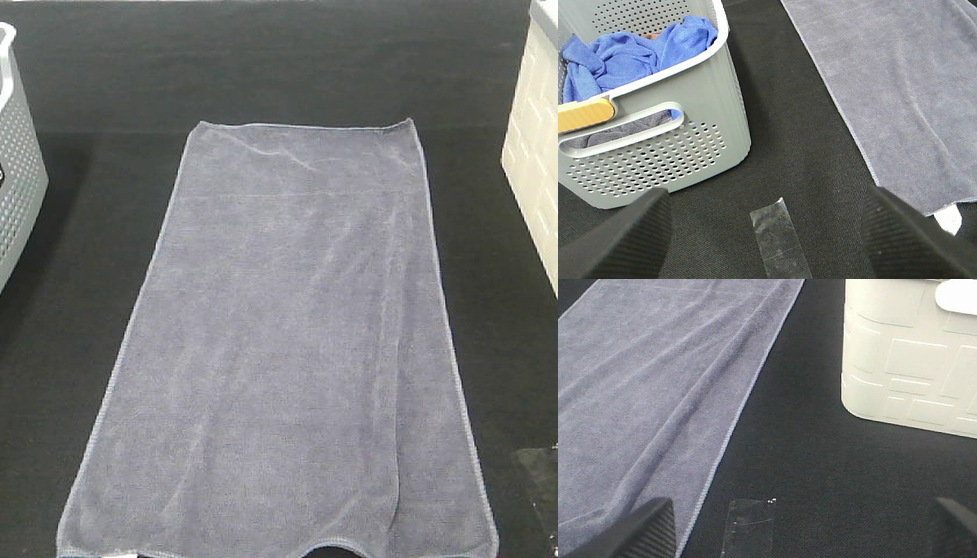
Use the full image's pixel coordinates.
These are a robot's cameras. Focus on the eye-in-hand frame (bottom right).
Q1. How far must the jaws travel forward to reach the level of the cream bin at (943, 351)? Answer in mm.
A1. 244 mm.

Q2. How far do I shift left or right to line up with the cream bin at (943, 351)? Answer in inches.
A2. Right by 5.1 in.

